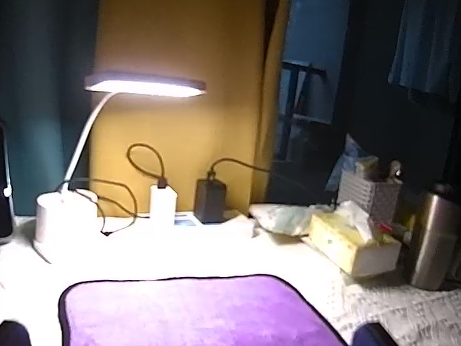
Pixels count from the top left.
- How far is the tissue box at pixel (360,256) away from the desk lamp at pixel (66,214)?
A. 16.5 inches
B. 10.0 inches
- A. 16.5 inches
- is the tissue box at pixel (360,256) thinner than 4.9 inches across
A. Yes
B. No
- A. Yes
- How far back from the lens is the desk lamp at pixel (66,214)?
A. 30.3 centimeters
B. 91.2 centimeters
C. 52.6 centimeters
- C. 52.6 centimeters
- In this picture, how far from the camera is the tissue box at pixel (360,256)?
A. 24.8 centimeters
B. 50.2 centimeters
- B. 50.2 centimeters
